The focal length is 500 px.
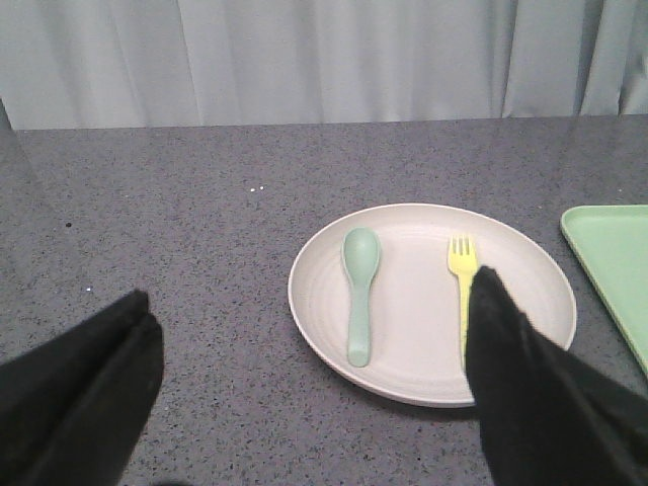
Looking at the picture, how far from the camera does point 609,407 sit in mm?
69

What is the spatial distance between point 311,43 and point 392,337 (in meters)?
0.428

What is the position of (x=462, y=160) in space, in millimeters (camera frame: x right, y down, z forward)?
(173, -76, 626)

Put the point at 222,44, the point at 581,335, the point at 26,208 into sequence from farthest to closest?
the point at 222,44, the point at 26,208, the point at 581,335

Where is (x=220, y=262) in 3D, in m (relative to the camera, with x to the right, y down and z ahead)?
(-0.102, 0.041, 0.485)

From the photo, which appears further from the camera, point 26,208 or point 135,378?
point 26,208

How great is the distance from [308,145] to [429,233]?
0.838 feet

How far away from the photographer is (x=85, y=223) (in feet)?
1.797

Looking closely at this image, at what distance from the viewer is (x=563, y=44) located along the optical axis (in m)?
0.652

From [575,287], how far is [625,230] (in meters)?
0.106

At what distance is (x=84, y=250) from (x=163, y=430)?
0.796ft

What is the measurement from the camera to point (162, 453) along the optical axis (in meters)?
0.329

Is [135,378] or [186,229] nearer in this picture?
[135,378]

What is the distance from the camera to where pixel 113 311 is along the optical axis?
3.48 inches

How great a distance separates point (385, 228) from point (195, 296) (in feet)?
0.624

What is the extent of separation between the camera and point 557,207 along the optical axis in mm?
535

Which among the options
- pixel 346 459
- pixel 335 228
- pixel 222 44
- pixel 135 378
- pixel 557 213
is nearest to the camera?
pixel 135 378

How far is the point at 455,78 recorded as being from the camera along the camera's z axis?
0.687m

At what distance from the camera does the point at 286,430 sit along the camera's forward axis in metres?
0.339

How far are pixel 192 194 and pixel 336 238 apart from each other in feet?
0.682

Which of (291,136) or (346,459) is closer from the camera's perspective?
(346,459)

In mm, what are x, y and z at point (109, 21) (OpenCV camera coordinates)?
(-280, -259, 652)

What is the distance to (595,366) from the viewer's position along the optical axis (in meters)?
0.371
